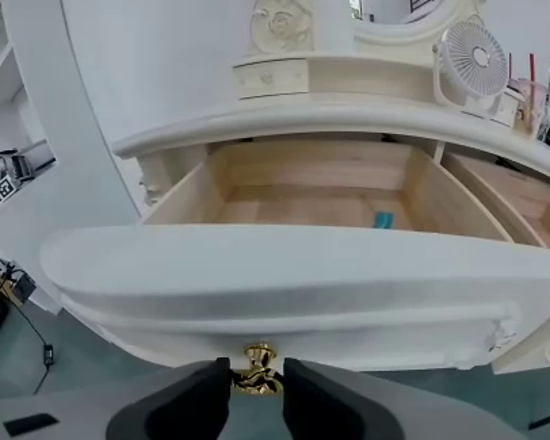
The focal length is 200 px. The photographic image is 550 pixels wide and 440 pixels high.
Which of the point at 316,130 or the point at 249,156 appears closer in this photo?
the point at 316,130

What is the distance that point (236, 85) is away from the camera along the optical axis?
1.536ft

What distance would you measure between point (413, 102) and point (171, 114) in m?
0.72

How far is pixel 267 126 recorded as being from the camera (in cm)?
22.5

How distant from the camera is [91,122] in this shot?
646 millimetres

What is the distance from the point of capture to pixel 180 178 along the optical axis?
329 millimetres

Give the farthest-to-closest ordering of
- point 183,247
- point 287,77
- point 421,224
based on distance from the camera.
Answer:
point 287,77 → point 421,224 → point 183,247

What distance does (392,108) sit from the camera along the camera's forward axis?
0.682ft

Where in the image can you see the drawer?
(320, 271)

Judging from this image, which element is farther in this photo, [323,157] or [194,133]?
[323,157]

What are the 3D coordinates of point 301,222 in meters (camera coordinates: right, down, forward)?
(0.037, 0.003, 0.286)

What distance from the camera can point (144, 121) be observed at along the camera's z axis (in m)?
0.68

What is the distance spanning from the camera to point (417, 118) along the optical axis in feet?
0.67

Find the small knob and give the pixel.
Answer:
(256, 370)

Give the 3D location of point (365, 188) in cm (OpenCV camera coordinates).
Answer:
(15.0, -5.5, 33.6)

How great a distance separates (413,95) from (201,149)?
525 millimetres

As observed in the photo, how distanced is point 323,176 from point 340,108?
0.439 feet

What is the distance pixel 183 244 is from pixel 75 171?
911 millimetres

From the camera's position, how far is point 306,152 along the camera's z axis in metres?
0.32
